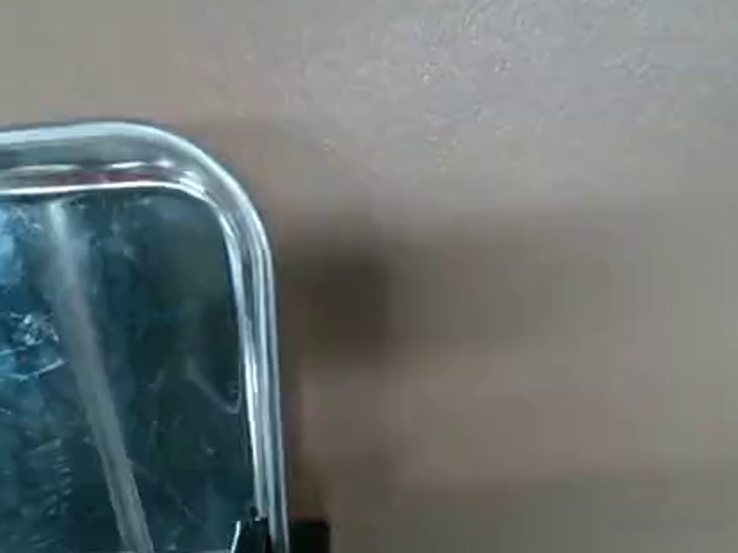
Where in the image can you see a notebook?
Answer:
This image doesn't seem to have a notebook in it.
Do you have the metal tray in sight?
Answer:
yes
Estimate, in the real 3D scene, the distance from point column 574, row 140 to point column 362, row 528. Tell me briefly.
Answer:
I get 9.3 cm.
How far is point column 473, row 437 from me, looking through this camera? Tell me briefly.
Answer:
Roughly 14.6 cm.
